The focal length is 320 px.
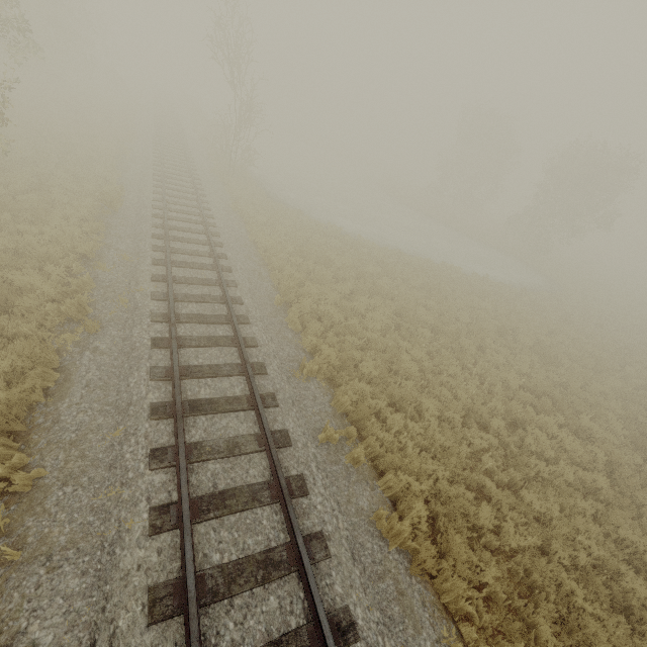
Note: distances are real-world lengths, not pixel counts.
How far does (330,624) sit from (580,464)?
897 centimetres

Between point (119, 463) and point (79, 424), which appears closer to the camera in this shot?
point (119, 463)

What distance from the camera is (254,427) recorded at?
6.51 meters

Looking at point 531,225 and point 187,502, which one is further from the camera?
point 531,225

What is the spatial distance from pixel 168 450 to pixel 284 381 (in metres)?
3.02

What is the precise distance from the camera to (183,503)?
479 cm

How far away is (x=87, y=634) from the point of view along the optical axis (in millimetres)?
3742

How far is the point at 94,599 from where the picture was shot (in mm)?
3982

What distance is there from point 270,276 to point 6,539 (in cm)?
950

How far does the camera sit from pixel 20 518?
14.7 ft

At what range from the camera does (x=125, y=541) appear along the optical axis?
4434 millimetres

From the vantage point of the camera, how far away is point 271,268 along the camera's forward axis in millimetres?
13422

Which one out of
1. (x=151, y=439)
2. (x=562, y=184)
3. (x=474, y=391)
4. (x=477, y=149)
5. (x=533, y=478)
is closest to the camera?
(x=151, y=439)

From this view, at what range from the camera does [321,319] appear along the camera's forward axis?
11523 millimetres

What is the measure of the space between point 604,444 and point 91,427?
13.6m

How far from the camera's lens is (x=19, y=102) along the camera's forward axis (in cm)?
2078

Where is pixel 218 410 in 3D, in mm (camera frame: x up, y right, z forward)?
(-1755, -2100, 6492)

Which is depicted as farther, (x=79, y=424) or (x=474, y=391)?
(x=474, y=391)

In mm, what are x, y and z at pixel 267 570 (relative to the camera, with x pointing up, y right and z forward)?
(-3510, -797, 4594)

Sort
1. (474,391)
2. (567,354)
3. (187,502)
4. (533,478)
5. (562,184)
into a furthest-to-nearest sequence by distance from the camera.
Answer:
(562,184)
(567,354)
(474,391)
(533,478)
(187,502)
